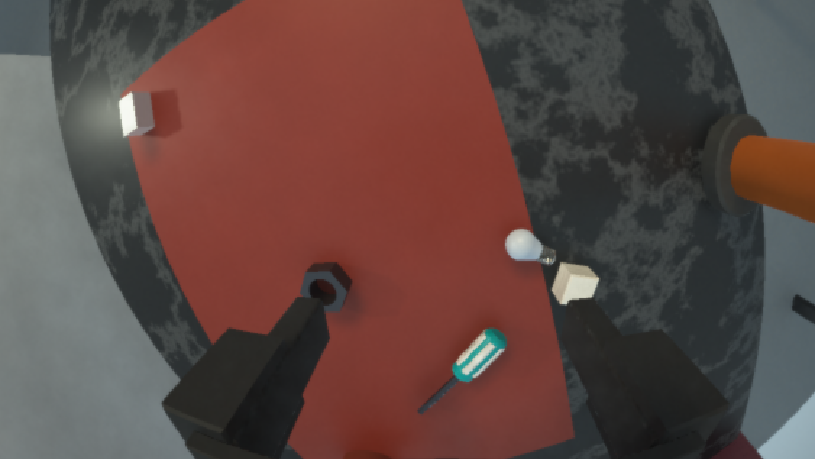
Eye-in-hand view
L/R offset to the nut from the tips?
0.07 meters left
What's the depth of the nut in this frame?
0.21 meters
What depth would a depth sensor at the camera report for the block located at x=573, y=283?
0.21 meters
I want to touch the screwdriver. How should I move, in my own frame?
0.02 meters right, then 0.09 meters down, then 0.08 meters forward
the depth at the block located at x=136, y=113?
0.17 meters
Operator question: how far should I jog the arm left/right and up/down to center on the bulb?
0.05 meters right, then 0.00 meters up
How far must the jaws travel forward to reach the level of the bulb?
0.08 meters
In this camera frame, is the block located at x=136, y=113 above or below where the gripper is pointing, i.e. should it move up or down?
Up
